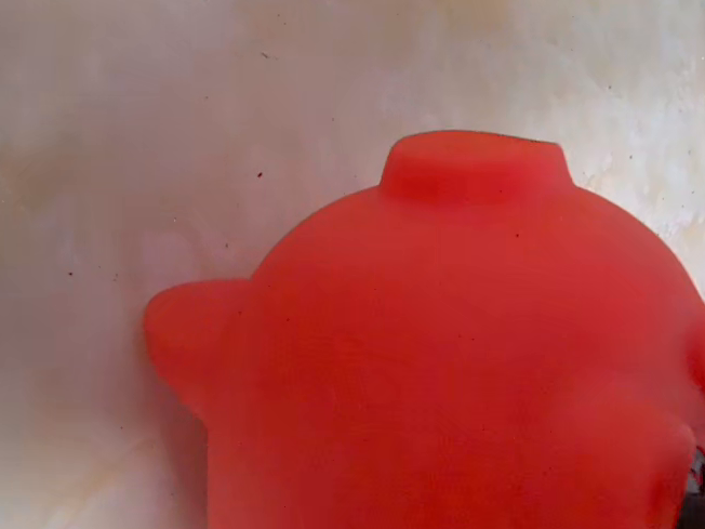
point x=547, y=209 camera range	12.4 cm
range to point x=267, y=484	11.9 cm
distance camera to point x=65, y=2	15.6 cm
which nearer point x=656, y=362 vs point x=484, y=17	Point x=656, y=362
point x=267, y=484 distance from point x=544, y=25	23.1 cm
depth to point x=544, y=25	28.9 cm
